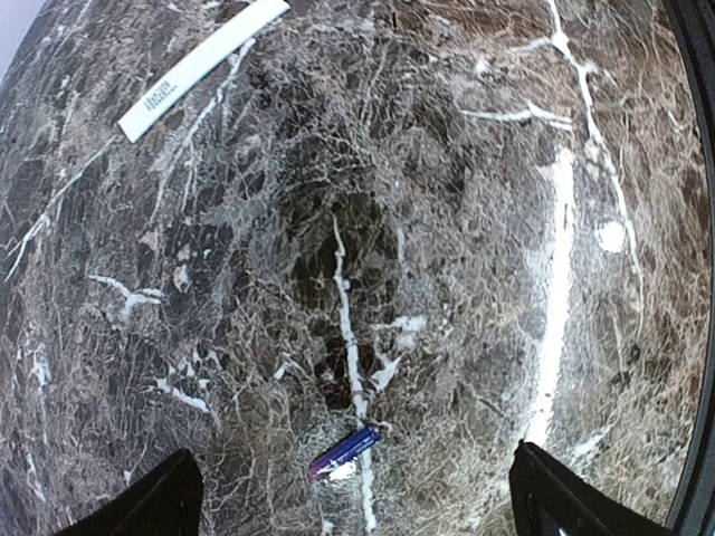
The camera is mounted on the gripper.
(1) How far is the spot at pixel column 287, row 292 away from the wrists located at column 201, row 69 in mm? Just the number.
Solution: 173
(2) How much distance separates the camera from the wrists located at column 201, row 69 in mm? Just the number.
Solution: 234
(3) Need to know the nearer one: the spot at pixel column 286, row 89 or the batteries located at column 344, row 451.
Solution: batteries located at column 344, row 451
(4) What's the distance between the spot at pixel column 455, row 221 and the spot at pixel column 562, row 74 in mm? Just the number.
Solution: 129
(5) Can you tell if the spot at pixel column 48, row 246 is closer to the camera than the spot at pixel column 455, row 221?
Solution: No.
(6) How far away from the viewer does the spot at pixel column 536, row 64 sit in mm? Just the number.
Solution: 201
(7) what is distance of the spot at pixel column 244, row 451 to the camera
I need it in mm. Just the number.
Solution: 196
